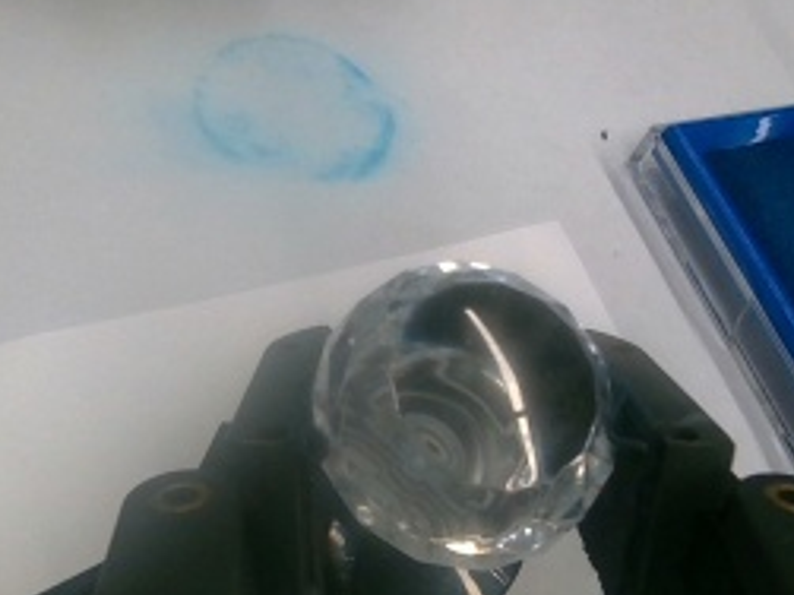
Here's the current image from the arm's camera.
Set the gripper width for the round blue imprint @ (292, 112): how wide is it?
Around 48 mm.
